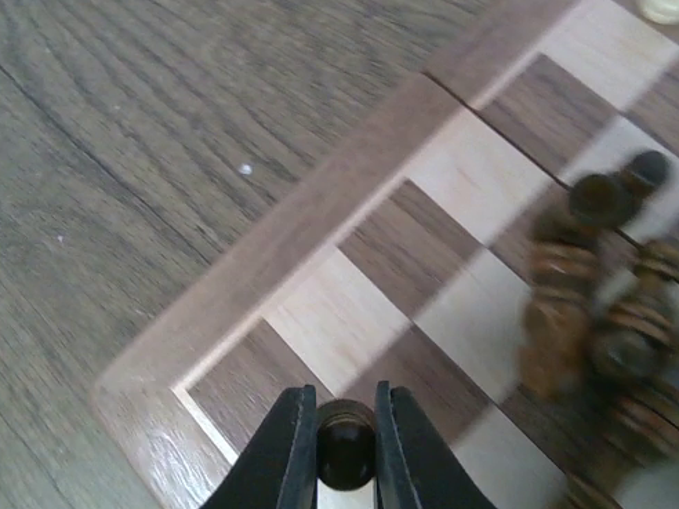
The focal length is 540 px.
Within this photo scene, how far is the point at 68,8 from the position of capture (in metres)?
0.220

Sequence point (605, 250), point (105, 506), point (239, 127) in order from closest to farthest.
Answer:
point (605, 250) < point (105, 506) < point (239, 127)

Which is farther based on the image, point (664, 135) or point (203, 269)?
point (203, 269)

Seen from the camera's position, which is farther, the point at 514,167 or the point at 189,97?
the point at 189,97

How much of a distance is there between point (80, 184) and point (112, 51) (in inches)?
2.26

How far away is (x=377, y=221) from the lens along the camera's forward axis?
15.9 centimetres

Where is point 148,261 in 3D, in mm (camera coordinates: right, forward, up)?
(-68, 191, -2)

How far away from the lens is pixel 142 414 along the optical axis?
0.155 meters

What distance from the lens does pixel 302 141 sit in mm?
195

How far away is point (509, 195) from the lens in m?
0.156

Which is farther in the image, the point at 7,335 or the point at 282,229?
the point at 7,335

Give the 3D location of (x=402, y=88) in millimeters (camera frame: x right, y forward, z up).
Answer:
(20, 167, 52)

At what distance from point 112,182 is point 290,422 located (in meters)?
0.153

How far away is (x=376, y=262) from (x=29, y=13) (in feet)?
0.622

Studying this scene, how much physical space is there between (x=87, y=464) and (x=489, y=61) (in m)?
0.183

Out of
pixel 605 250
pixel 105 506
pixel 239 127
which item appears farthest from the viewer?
pixel 239 127

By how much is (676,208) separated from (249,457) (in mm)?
138

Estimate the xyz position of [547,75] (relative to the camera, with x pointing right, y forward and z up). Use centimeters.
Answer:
(6.4, 16.3, 5.5)

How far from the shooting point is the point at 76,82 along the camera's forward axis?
0.694 ft

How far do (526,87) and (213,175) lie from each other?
0.111 metres

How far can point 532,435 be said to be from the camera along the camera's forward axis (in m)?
0.141

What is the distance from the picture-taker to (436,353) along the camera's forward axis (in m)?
0.149

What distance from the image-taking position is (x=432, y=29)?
19.9 cm
